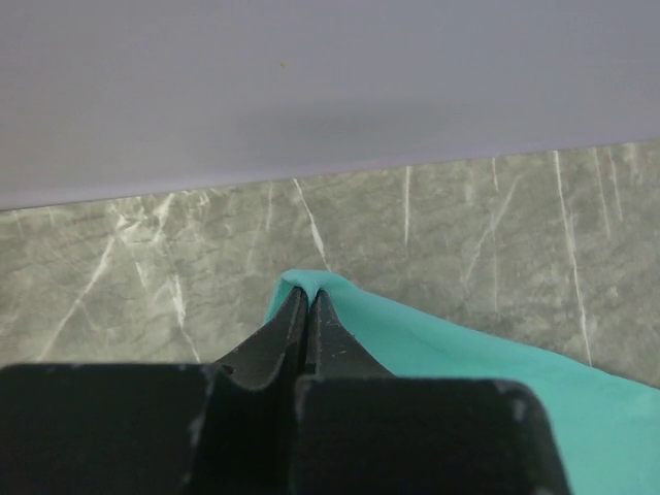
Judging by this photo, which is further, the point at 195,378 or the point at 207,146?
the point at 207,146

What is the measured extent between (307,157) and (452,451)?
278mm

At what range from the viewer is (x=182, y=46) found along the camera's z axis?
0.976 ft

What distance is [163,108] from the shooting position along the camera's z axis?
28.0 centimetres

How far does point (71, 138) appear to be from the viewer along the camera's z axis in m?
0.261

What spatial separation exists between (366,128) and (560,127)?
188 mm

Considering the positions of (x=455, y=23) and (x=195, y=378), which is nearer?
(x=195, y=378)

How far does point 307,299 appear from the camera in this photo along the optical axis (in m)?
0.131

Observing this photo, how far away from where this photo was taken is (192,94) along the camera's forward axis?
0.289 meters

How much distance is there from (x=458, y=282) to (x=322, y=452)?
28.6 centimetres

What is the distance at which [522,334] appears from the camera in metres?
0.298

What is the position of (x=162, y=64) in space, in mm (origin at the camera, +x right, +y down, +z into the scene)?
(-121, -135, 290)

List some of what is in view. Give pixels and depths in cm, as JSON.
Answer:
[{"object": "grey wall", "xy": [309, 83], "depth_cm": 31.3}]

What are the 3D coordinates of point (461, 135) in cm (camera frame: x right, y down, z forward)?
(10.9, -9.4, 33.1)

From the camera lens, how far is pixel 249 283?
0.264 metres

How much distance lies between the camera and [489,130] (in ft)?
1.113

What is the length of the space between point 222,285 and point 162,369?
0.232 metres

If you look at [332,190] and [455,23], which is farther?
[455,23]
